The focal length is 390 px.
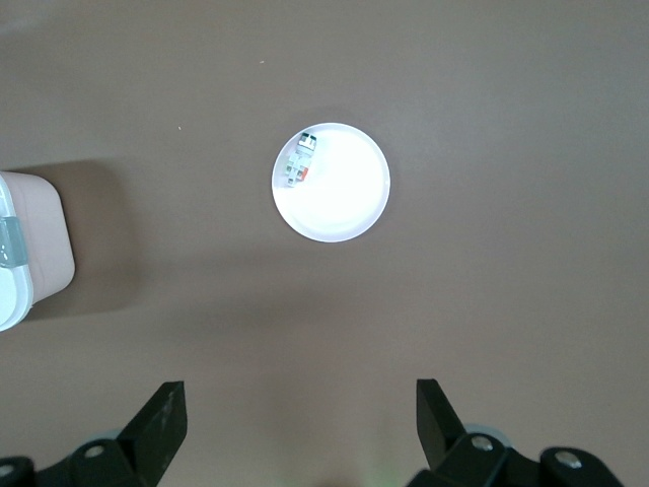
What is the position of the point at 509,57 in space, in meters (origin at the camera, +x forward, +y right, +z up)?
(0.588, 0.276, 0.284)

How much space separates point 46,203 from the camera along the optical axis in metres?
0.598

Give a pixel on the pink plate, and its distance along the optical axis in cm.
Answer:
(345, 198), 62.4 cm

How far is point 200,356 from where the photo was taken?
682mm

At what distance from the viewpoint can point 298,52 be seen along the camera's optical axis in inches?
23.59

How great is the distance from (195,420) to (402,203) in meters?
0.528

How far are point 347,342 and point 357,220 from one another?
20.8cm

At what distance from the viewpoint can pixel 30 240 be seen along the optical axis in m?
0.545

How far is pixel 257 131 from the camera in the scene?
0.620m

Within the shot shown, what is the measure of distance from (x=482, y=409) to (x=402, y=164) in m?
0.441

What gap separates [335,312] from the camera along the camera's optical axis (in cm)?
66.0

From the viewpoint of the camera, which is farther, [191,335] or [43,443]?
[43,443]

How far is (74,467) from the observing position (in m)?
0.098

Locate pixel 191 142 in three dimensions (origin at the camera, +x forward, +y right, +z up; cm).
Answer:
(62.7, -21.7, 16.4)

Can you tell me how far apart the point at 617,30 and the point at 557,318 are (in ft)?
1.461

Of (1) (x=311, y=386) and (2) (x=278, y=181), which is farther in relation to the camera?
(1) (x=311, y=386)

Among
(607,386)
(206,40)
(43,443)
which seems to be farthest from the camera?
(43,443)

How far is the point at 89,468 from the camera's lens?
0.097 meters
